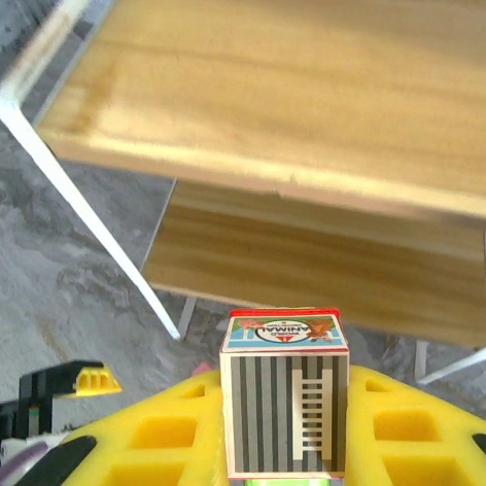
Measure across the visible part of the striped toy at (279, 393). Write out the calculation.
Real size ≈ 2.5 cm
Edge pixels: (221, 390), (348, 397)
Size in pixels = sqrt((348 - 221)^2 + (397 - 390)^2) = 127 px
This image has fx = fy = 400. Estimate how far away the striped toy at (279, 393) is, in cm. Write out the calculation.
Depth = focal length * real size / size in pixels = 400 * 2.5 / 127 = 7.9 cm
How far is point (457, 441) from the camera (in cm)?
6.1
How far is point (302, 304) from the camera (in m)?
0.33
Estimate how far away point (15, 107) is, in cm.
16.4
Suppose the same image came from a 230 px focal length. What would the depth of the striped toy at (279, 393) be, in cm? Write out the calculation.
Depth = focal length * real size / size in pixels = 230 * 2.5 / 127 = 4.5 cm
